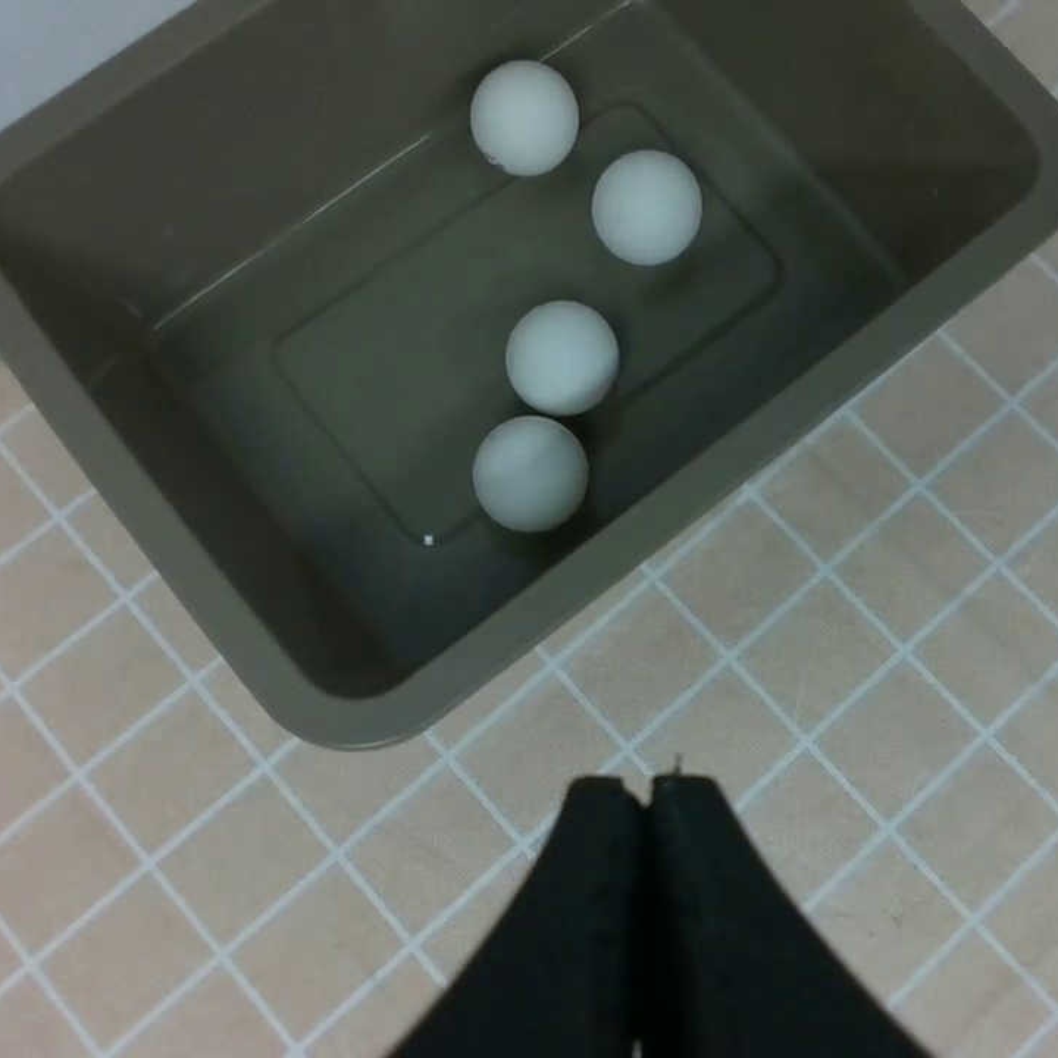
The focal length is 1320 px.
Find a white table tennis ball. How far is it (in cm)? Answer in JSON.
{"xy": [526, 119], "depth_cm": 46.6}
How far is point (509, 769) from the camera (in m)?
0.451
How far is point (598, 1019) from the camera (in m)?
0.078
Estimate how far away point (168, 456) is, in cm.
40.6
